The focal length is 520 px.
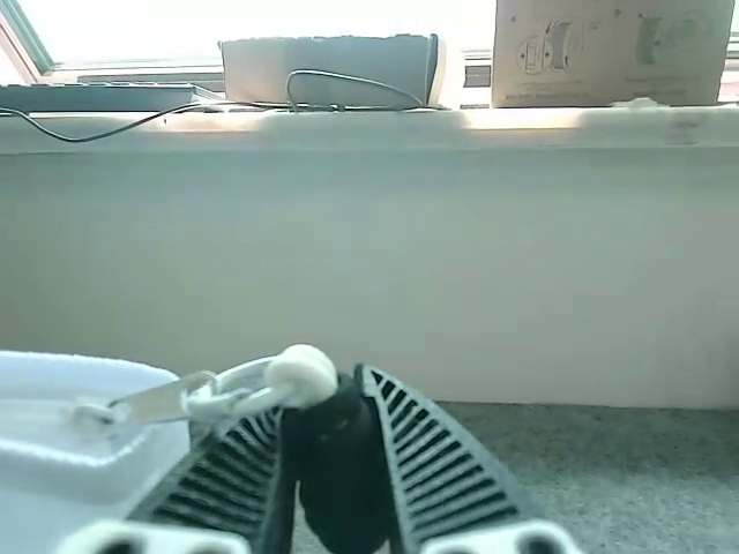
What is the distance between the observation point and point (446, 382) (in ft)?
1.64

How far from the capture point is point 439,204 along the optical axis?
1.464ft

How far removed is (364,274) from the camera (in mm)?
471

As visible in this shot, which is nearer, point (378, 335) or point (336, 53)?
point (336, 53)

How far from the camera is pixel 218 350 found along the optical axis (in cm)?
50.2

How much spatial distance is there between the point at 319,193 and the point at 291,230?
0.04 meters

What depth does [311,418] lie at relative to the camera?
0.349ft

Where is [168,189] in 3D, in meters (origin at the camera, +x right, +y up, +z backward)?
(-0.188, 0.077, -0.458)

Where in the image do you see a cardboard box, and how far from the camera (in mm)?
[613,51], 421 mm

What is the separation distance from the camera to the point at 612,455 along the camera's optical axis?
42.3 cm

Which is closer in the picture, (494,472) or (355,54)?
(494,472)

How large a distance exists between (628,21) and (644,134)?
0.10 metres

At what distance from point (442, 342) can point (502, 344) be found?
0.182ft

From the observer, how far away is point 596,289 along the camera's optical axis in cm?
46.2

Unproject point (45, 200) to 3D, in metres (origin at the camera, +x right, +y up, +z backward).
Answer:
(-0.303, 0.070, -0.470)

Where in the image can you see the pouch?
(62, 433)

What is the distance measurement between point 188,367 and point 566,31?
45.3cm

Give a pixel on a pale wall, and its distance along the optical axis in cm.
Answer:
[462,242], 45.6 cm

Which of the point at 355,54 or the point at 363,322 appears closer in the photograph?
the point at 355,54

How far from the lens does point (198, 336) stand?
1.638ft
